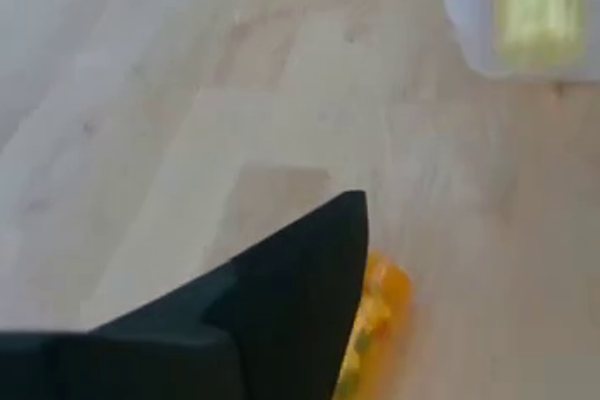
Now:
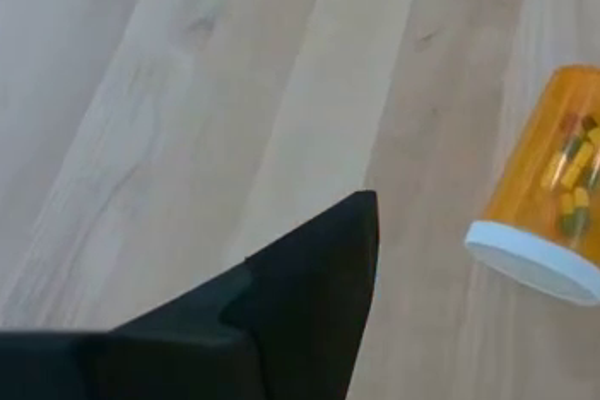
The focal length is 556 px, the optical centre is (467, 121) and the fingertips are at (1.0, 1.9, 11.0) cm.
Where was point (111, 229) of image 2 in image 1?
out of view
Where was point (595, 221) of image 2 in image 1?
[364, 381]
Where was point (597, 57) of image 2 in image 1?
[387, 228]
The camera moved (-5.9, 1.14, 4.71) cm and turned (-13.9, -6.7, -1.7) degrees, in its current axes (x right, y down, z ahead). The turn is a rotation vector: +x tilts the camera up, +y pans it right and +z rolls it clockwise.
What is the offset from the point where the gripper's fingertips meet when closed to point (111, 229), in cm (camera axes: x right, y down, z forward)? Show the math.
Same point in image 1: out of view, so can't triangulate
Depth ≈ 22.3 cm
Right of the camera ≈ -14.5 cm
Down from the camera ≈ 4.4 cm
Offset = (right, down, depth) - fingertips = (-14.5, 4.4, 22.3) - (1.0, 1.9, 11.0) = (-15.5, 2.5, 11.3) cm
Between the fingers? no
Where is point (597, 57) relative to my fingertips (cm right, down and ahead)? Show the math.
Same point in image 1: (387, 228)
Lens distortion: small
Corrected for the turn = (387, 228) rotated by (13.9, 6.7, 1.7) degrees = (453, 90)
Disparity in x = 453 - 597 = -144 px
Pixels from centre = 453 - 467 = -14 px
Depth = (focal length × move right - pixels from centre × move ahead) / disparity = (556 × (-5.9) - (-14) × 4.71) / (-144) = (-3280.4 - (-65.94)) / (-144) = -3214.46 / (-144) = 22.3 cm
Right of the camera = (x - centre x) × depth / focal length = (597 - 467) × 22.3 / 556 = 5.2 cm
Down from the camera = (y - centre y) × depth / focal length = (57 - 121) × 22.3 / 556 = -2.6 cm
Offset = (right, down, depth) - fingertips = (5.2, -2.6, 22.3) - (1.0, 1.9, 11.0) = (4.2, -4.5, 11.3) cm
Between the fingers? no
